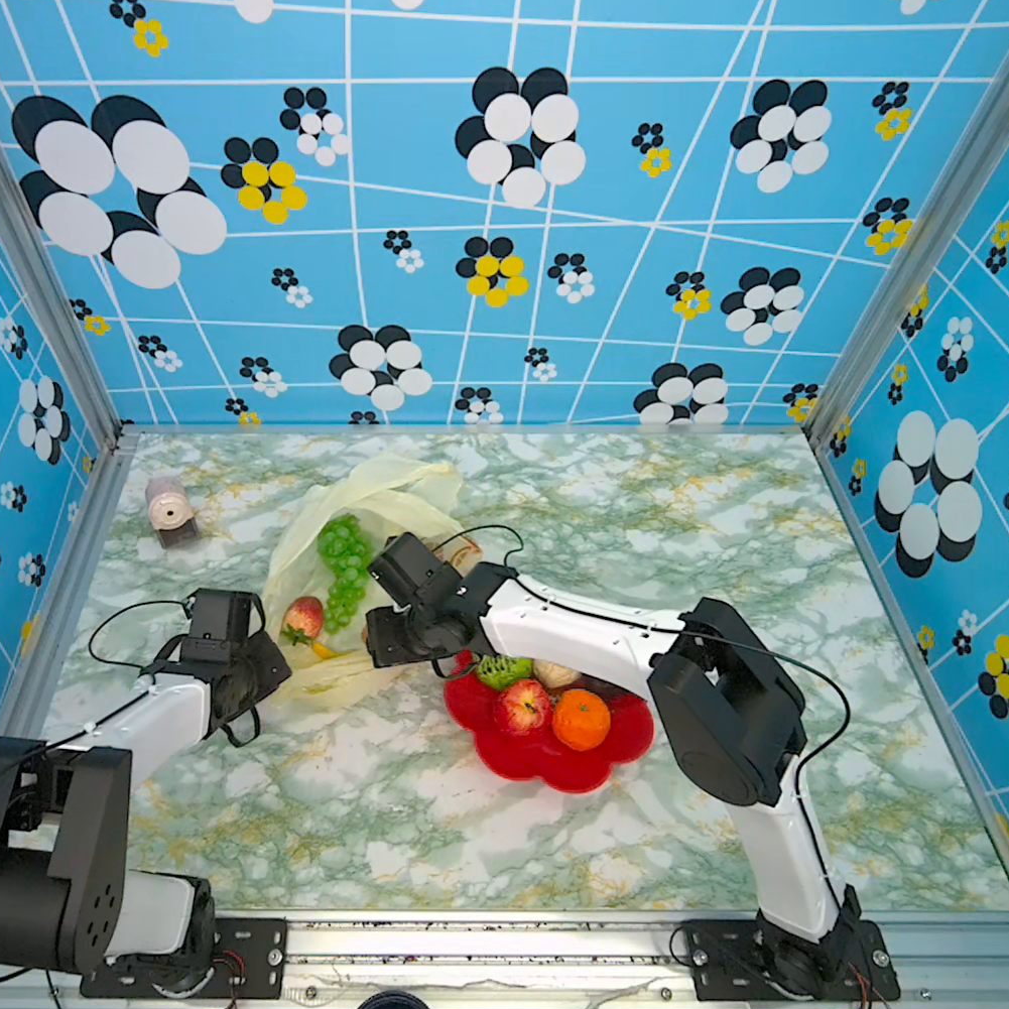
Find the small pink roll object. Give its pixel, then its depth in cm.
(168, 503), 102.2 cm
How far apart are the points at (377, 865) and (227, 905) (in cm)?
16.3
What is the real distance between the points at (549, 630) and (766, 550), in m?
0.60
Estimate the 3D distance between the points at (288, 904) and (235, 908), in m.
0.06
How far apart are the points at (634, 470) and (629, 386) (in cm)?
14.4
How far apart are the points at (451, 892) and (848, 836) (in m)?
0.45
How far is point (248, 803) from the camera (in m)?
0.85
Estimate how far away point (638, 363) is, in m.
1.18
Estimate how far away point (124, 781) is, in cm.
47.2
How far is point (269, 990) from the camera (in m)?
0.73
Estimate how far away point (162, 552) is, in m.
1.07
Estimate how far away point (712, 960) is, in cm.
74.5
